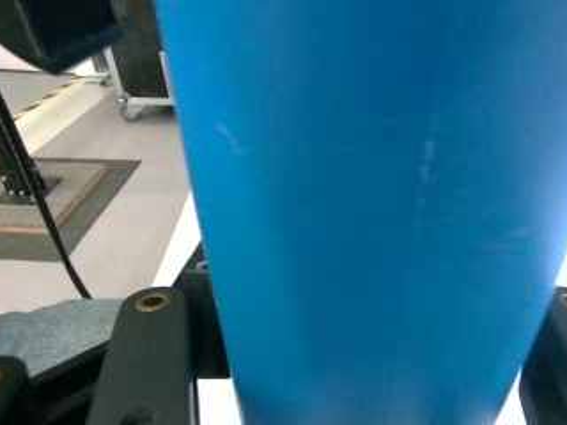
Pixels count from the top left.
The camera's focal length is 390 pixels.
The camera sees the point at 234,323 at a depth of 58 millimeters.
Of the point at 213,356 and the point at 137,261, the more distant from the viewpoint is the point at 137,261.
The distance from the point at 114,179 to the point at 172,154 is 268 millimeters.
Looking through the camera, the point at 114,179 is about 1548 millimeters away.
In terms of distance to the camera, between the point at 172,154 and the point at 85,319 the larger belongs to the point at 172,154.
